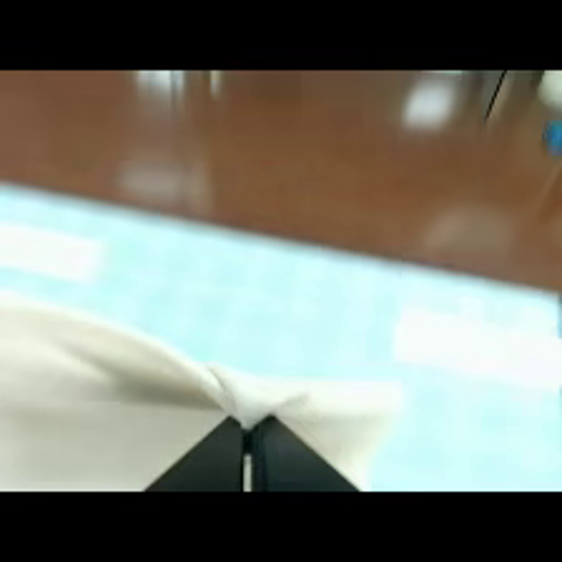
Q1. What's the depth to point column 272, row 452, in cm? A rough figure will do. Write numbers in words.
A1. Fifteen centimetres

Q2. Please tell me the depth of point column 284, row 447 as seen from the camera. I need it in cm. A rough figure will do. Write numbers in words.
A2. Sixteen centimetres

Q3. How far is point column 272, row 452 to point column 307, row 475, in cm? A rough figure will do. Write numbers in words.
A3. Two centimetres

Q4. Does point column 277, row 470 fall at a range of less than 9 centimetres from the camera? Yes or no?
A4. No

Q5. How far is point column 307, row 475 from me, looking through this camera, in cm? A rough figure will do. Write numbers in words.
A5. Fourteen centimetres

